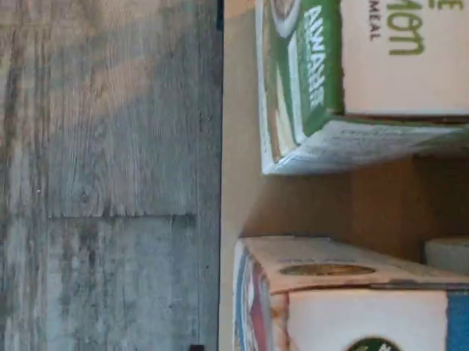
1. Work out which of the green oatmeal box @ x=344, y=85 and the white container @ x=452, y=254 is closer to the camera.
green oatmeal box
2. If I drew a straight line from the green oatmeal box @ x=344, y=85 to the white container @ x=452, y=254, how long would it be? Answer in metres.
0.201
